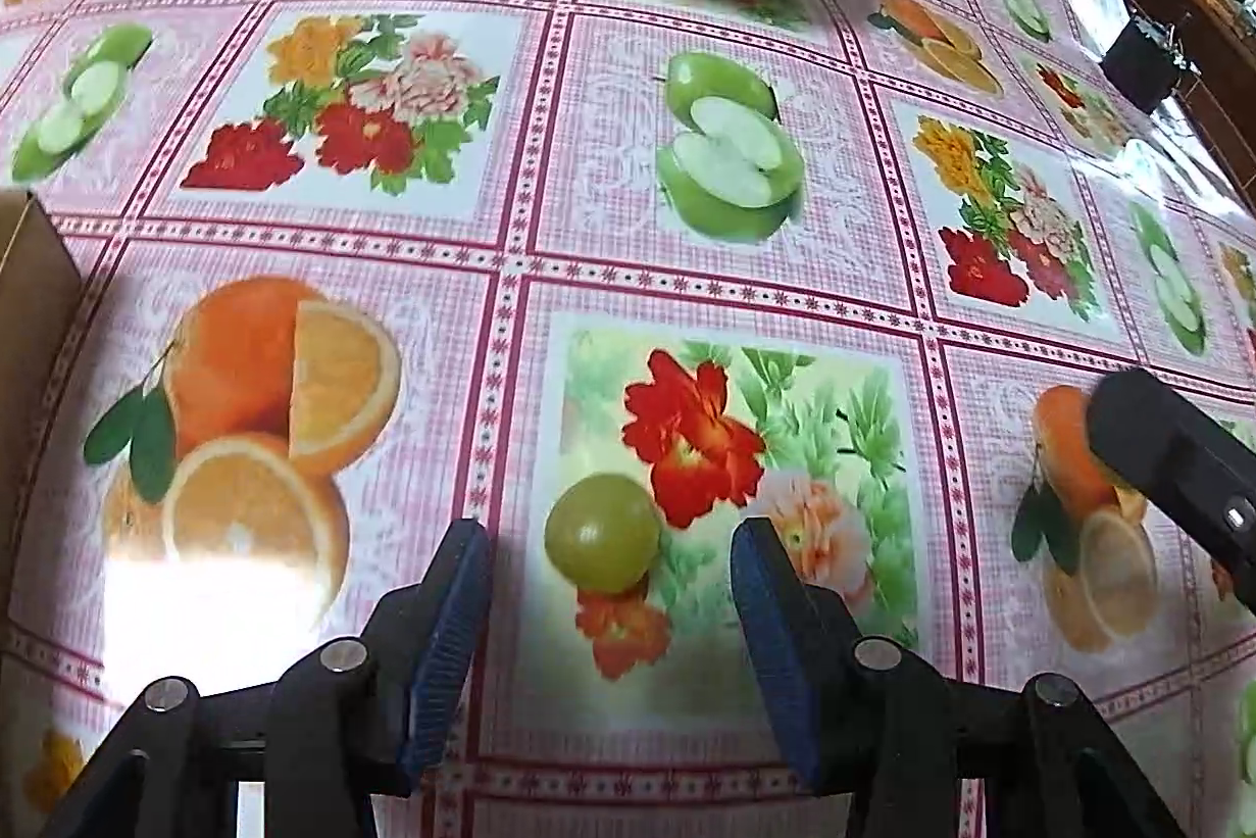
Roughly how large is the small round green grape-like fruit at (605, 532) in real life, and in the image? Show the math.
Real size ≈ 2.3 cm
Opposite edges: (564, 576), (645, 490)
Apparent size = sqrt((645 - 564)^2 + (576 - 490)^2) = 118 px
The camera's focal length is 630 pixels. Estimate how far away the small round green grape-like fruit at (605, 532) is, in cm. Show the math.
Depth = focal length * real size / apparent size = 630 * 2.3 / 118 = 12.3 cm
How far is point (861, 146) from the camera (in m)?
0.204
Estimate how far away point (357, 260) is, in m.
0.152
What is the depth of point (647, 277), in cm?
16.3
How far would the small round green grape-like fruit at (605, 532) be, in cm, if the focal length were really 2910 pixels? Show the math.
Depth = focal length * real size / apparent size = 2910 * 2.3 / 118 = 56.7 cm
